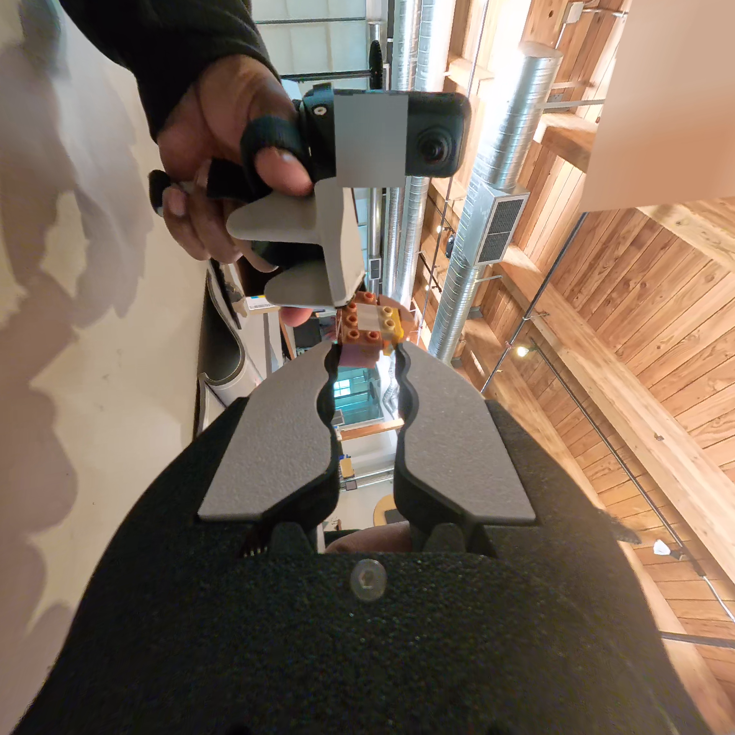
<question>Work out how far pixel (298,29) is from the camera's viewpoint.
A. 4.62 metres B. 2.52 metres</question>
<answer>A</answer>
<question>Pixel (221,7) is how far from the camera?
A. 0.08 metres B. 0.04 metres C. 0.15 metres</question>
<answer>C</answer>
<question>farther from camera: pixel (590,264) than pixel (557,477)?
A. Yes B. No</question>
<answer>A</answer>
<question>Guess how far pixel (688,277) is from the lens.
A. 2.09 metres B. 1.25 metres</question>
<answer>A</answer>
